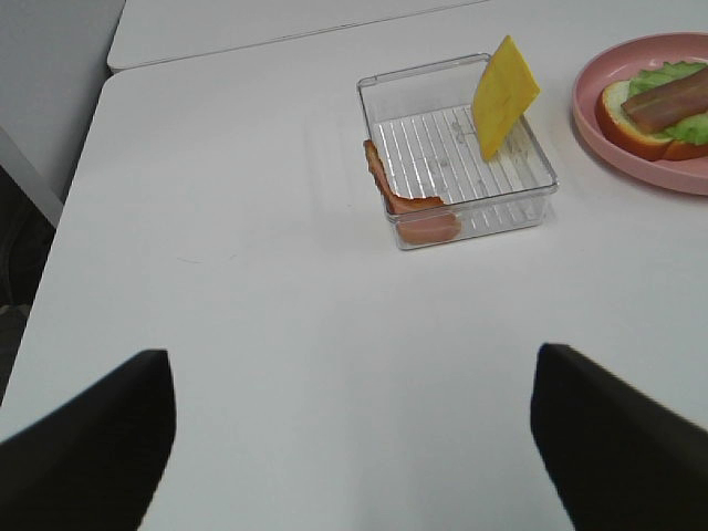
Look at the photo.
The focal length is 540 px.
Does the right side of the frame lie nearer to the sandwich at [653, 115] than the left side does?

yes

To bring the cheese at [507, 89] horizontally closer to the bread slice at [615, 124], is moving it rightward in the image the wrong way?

no

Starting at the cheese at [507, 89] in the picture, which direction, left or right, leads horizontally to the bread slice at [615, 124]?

right

